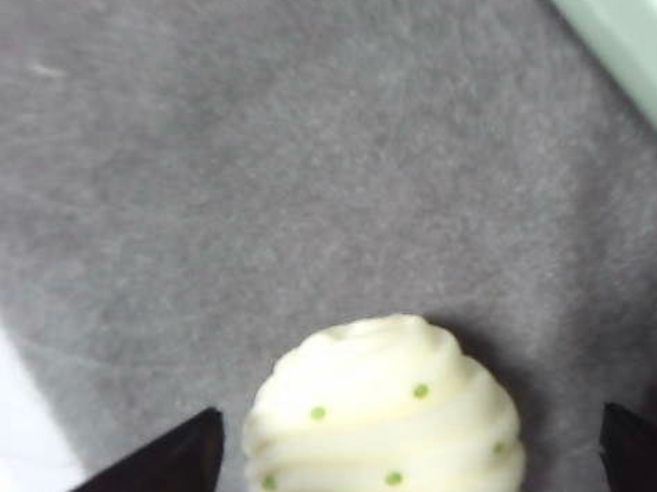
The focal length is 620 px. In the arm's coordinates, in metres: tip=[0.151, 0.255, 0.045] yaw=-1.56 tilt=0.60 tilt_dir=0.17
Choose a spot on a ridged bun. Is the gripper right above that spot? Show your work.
Ridged bun: at (385, 467)
Spot straight below the gripper: (416, 427)
Gap right in the picture ≈ -0.005 m
Gap up in the picture ≈ -0.007 m
Picture right, in the arm's axes = (cos(yaw), sin(yaw)) = (cos(-1.56), sin(-1.56)) = (0.011, -1.000)
Picture up, in the arm's axes = (-sin(yaw), cos(yaw)) = (1.000, 0.011)
Move = gap right · picture right + gap up · picture up = -0.005 · (0.011, -1.000) + (-0.007) · (1.000, 0.011) = (-0.007, 0.005) m
Target = tip + move = (0.151, 0.255) + (-0.007, 0.005) = (0.144, 0.260) m
Length of the move = √((-0.007)² + 0.005²) = 0.009 m
Lined up (within 0.02 m)? 0.009 < 0.02, so yes
